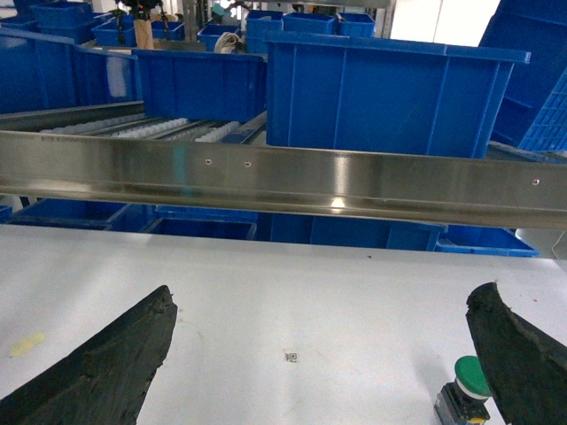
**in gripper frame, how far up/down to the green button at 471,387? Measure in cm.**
The up/down move of the end effector in its own frame that lines it up with the green button at 471,387 is 20.5 cm down.

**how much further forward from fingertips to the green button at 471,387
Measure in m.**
0.117 m.

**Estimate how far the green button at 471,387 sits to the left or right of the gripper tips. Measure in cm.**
For the green button at 471,387: 14.3 cm to the right.

